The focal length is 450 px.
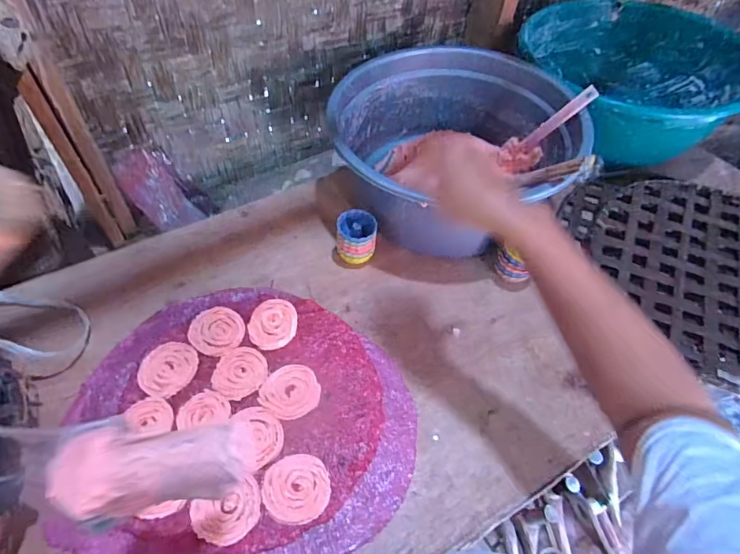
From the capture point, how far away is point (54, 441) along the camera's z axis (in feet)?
0.896

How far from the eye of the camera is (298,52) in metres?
0.852

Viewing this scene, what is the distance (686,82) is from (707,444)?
0.940m

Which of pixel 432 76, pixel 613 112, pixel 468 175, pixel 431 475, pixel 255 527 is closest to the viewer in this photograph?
pixel 468 175

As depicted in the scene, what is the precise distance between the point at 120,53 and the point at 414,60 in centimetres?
49.2

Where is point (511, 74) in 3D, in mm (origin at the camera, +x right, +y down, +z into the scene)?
(251, -360, 815)

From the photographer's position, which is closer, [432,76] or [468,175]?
[468,175]

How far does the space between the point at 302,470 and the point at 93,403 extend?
29.2 centimetres

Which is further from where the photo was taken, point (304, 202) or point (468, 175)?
point (304, 202)

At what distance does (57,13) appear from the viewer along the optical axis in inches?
24.26

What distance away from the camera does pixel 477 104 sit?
0.874m

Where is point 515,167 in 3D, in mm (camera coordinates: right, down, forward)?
(259, -195, 816)

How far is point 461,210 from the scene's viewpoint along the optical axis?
45.8 cm

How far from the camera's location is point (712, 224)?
80.1cm

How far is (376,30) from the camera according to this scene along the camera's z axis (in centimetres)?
91.0

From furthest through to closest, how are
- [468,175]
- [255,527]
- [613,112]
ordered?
[613,112], [255,527], [468,175]

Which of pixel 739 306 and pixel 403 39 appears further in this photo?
pixel 403 39

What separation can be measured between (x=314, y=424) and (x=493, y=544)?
0.690m

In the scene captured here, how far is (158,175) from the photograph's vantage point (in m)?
0.852

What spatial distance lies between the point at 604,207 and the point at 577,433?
0.417 meters

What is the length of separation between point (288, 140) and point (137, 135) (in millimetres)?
302

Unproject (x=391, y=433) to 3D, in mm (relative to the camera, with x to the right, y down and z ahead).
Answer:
(27, 199, 580)

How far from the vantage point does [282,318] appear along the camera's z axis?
664mm
